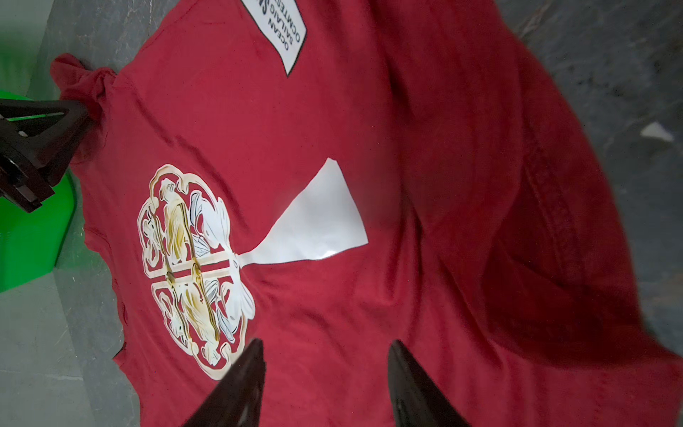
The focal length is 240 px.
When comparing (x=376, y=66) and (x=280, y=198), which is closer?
(x=376, y=66)

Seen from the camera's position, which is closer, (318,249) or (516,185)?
(516,185)

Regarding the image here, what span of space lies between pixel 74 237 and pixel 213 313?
1.273 ft

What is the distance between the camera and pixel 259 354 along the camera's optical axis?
8.5cm

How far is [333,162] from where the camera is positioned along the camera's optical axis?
0.446 ft

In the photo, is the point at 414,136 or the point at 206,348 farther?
the point at 206,348

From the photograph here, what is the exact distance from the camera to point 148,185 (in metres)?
0.26

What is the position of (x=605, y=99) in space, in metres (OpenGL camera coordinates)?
(0.101, 0.039, -0.087)

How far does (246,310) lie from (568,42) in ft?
0.77

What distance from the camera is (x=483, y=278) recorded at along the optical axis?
0.353 feet

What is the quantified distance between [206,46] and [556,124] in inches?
8.61

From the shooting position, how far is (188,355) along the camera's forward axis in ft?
0.87

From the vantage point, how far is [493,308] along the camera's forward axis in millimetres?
104

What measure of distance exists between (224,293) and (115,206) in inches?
7.98

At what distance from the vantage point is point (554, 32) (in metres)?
0.09

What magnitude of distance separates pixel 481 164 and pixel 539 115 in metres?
0.03

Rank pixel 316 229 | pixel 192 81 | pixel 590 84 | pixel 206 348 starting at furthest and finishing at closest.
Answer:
pixel 206 348 > pixel 192 81 > pixel 316 229 > pixel 590 84

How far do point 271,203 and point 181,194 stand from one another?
4.60 inches

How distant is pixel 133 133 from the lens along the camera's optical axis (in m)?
0.25

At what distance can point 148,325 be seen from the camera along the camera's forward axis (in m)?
0.30

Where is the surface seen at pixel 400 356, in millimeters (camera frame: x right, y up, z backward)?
(25, -45, -80)

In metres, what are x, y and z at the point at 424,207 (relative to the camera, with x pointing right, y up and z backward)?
(0.048, 0.003, -0.118)

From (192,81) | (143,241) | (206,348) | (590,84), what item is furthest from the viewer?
(143,241)
